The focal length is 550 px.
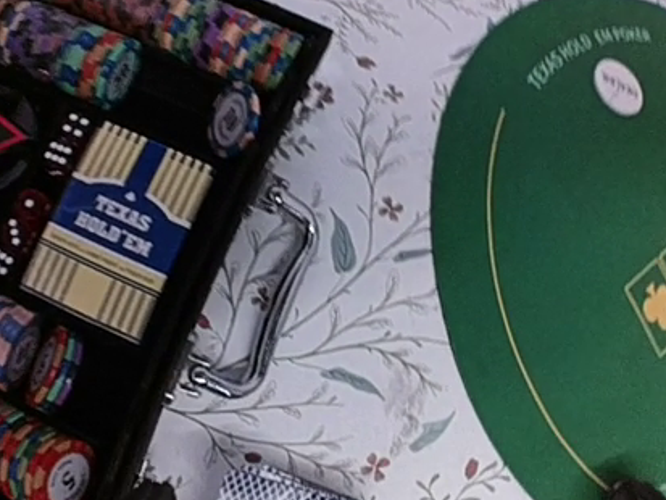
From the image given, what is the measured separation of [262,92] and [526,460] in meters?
0.25

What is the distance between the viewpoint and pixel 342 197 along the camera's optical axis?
0.30m

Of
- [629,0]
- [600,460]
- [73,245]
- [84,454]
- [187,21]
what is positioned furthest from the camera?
[629,0]

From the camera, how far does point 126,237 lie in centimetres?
24.4

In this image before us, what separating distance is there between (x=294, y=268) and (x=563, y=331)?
0.540 ft

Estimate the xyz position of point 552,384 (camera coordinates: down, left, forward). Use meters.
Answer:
(0.079, -0.126, 0.296)

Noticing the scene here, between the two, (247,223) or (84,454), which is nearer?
(84,454)

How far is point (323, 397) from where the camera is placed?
0.27 m

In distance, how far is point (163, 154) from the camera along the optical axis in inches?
10.05

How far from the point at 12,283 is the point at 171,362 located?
0.09 metres

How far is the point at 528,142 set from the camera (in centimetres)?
33.5

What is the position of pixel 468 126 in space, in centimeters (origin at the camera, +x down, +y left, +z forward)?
(-7.7, -8.4, 33.0)

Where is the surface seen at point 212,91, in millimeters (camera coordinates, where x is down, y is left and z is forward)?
(-84, 66, 281)

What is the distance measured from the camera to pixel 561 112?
34.9cm

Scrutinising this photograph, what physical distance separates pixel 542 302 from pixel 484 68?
16.0 centimetres

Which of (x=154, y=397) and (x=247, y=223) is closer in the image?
(x=154, y=397)

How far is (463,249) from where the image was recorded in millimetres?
307

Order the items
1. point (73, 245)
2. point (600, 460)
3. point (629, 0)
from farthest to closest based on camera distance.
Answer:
point (629, 0) → point (600, 460) → point (73, 245)

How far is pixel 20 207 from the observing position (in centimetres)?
24.3

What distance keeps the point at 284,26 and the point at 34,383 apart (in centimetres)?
22.0

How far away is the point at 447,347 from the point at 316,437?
8.6 cm

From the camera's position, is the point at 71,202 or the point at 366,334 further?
the point at 366,334

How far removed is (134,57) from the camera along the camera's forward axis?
269 millimetres
